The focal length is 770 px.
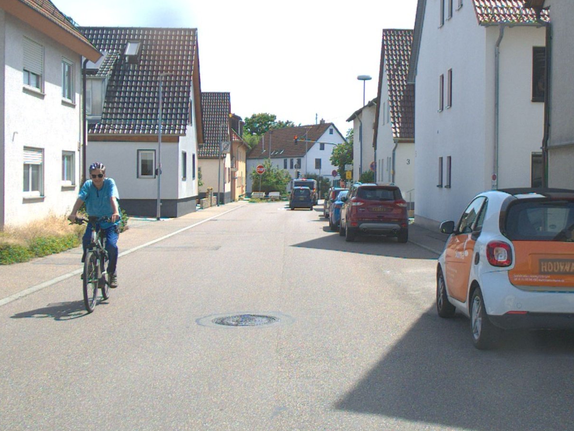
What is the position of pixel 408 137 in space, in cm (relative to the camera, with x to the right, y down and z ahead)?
(587, -356, 3679)

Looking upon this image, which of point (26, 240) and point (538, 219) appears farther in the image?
point (26, 240)

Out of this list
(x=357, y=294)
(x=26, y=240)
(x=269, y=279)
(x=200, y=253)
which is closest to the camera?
(x=357, y=294)

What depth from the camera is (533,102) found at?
20.7m

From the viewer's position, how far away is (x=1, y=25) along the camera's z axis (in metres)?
18.4

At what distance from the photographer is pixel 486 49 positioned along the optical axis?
20.7m

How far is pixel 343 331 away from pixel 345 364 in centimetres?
145

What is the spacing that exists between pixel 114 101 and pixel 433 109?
703 inches

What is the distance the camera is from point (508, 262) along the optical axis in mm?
7433

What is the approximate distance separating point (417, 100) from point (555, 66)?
16539mm

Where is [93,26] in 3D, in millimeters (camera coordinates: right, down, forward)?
(-10464, -9688, 41480)

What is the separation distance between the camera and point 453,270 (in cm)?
891

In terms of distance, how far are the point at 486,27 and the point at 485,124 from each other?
8.16 feet

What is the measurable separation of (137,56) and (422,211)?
19.8 meters

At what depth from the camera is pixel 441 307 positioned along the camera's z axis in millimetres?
9601

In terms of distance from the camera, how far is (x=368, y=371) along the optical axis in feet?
21.2

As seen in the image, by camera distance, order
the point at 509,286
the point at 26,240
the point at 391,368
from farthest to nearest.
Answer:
the point at 26,240, the point at 509,286, the point at 391,368

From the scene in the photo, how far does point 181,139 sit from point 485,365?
33213mm

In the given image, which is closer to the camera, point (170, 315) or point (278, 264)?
point (170, 315)

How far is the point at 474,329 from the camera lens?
7989 mm

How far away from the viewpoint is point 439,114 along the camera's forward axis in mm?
27151

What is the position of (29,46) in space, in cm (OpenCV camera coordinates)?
(-677, -423, 2027)

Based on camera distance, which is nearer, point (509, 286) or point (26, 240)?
point (509, 286)
